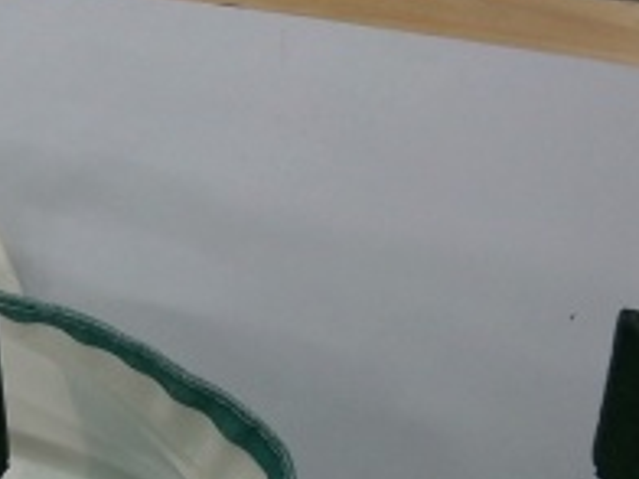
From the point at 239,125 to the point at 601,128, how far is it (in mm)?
158

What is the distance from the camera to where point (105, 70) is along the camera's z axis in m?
0.353

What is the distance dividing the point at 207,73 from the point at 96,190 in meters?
0.090

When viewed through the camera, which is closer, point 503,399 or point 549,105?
point 503,399

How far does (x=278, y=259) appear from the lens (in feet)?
0.895

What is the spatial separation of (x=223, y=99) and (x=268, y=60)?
0.118ft

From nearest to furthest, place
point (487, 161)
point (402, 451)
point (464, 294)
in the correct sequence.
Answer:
point (402, 451) < point (464, 294) < point (487, 161)

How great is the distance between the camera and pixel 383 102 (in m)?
0.336

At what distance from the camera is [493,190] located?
0.300 m

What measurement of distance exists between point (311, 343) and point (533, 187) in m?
0.119

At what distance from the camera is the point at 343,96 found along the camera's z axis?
0.340 meters

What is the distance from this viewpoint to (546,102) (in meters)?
0.339

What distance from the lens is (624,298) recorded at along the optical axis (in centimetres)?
26.5

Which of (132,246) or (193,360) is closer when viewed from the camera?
(193,360)

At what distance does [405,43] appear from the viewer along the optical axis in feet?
1.205

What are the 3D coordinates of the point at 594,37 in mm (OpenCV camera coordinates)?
(146, -108, 408)

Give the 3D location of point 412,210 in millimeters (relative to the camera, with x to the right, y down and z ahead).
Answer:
(36, -11, 292)

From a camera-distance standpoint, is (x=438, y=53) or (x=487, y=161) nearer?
(x=487, y=161)

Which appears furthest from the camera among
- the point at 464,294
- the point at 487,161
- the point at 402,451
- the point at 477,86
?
the point at 477,86

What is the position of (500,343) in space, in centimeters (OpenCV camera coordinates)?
(6.1, 3.6, 25.0)

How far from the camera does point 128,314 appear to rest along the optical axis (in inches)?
9.98

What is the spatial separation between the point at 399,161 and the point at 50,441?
0.598 ft

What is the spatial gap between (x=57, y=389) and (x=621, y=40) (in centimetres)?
34.5
